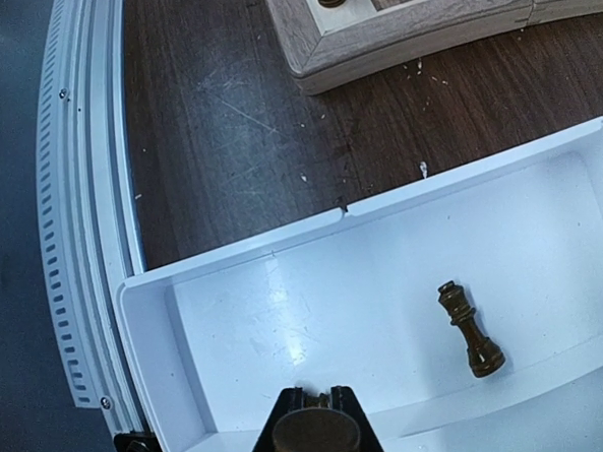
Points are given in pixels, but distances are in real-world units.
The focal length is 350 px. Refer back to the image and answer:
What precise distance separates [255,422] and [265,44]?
23.3cm

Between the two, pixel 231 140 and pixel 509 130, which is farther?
pixel 231 140

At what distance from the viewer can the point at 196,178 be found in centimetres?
20.7

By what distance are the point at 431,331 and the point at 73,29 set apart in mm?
422

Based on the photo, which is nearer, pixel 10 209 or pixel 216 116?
pixel 216 116

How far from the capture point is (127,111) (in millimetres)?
233

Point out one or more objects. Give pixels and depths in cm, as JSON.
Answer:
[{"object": "low dividing wall", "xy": [549, 384], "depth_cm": 11.5}]

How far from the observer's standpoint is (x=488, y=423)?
14.3 centimetres

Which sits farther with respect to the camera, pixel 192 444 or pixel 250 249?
pixel 192 444

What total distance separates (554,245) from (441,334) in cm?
7.4

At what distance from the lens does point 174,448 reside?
16.3 cm

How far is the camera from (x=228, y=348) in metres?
0.188

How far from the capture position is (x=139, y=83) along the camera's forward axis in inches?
9.14

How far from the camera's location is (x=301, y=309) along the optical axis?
0.178 meters

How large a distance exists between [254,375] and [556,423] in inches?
6.84

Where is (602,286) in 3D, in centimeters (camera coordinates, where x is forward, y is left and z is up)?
(13.0, -15.7, -3.3)

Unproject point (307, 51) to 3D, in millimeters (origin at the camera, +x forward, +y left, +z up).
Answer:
(165, -3, 91)

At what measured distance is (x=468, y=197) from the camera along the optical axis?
157 mm
